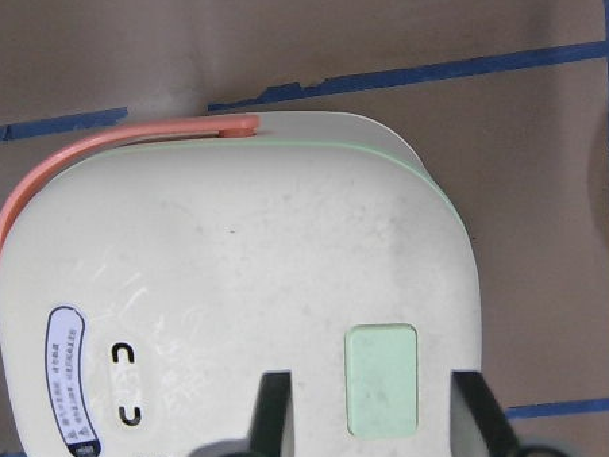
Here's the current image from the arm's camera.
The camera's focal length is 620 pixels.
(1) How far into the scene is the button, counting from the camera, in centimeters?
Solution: 22.3 cm
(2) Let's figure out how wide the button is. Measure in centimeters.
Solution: 2.6 cm
